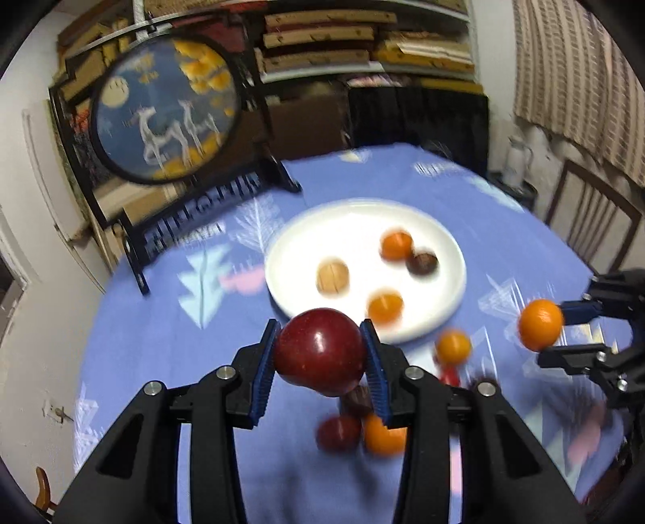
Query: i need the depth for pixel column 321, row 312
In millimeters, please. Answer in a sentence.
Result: Looking through the camera, pixel column 321, row 312 is about 106 mm away.
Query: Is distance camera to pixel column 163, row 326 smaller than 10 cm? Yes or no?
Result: no
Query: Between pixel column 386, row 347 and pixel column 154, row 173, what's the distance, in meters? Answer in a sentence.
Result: The distance from pixel column 386, row 347 to pixel column 154, row 173 is 0.453 m.
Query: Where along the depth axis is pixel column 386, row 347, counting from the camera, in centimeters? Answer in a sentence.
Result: The distance from the camera to pixel column 386, row 347 is 9.7 cm.
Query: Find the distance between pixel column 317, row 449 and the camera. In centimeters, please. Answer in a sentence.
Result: Pixel column 317, row 449 has a depth from the camera of 17.5 cm.
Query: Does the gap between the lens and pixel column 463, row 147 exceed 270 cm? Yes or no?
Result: no
